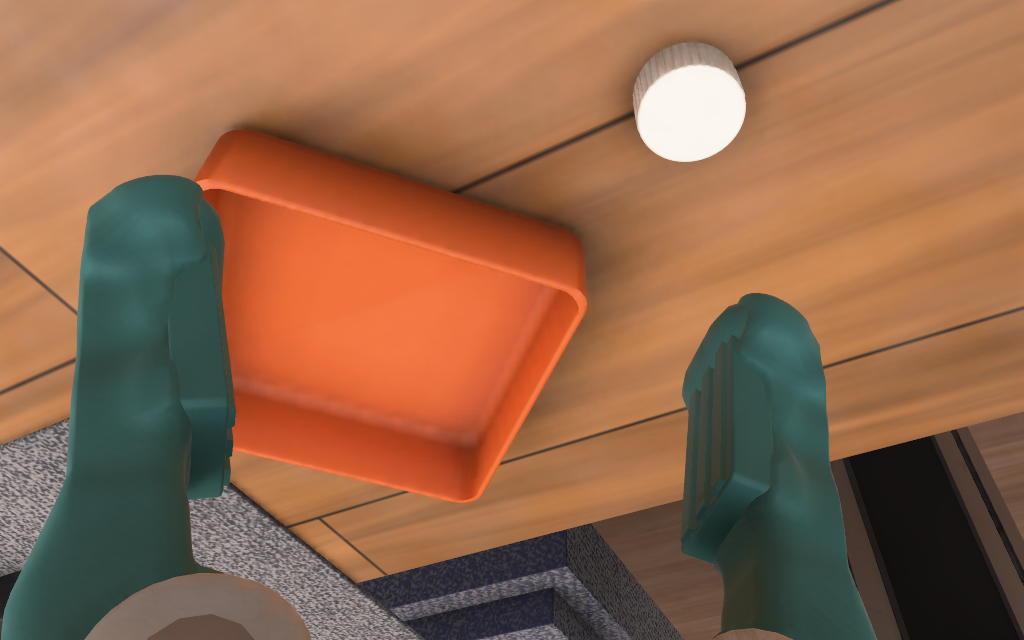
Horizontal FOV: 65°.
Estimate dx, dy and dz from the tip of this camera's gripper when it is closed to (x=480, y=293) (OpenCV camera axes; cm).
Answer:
(-0.6, -0.6, 17.9)

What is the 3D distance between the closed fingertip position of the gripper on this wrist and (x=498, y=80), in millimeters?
143

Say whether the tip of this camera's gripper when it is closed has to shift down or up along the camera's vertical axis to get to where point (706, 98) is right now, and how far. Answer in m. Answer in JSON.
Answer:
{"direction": "up", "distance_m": 0.060}

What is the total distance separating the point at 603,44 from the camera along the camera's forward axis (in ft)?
0.780

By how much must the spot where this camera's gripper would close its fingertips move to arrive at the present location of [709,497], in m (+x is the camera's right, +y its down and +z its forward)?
(0.031, 0.026, -0.023)

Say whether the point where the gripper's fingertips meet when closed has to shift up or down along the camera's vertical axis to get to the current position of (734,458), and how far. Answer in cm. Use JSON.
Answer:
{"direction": "down", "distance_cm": 2.1}

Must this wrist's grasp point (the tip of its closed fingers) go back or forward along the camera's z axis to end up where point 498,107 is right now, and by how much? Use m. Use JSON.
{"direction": "forward", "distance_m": 0.130}

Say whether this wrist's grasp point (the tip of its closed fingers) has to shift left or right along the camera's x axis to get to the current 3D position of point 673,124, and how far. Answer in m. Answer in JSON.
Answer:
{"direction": "right", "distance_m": 0.054}

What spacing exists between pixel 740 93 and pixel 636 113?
0.099ft

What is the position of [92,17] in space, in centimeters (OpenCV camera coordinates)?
(-12.5, -9.0, 23.8)

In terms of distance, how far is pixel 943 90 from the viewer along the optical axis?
0.243 m

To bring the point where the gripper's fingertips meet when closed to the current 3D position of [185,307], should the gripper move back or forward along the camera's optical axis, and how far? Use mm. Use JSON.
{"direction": "back", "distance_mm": 31}

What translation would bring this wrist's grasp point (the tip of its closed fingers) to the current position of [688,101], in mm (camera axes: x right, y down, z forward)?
(57, -60, 109)

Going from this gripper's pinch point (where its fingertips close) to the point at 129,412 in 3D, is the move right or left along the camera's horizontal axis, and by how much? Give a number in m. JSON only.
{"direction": "left", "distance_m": 0.032}

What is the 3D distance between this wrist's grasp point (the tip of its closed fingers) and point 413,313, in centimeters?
19.0

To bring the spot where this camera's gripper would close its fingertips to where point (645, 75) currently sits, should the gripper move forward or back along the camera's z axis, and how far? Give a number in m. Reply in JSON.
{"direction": "forward", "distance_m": 0.115}

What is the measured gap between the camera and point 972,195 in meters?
0.268

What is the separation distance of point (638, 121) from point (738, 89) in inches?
1.16

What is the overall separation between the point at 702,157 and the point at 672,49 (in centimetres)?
3.3

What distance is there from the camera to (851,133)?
25.4cm
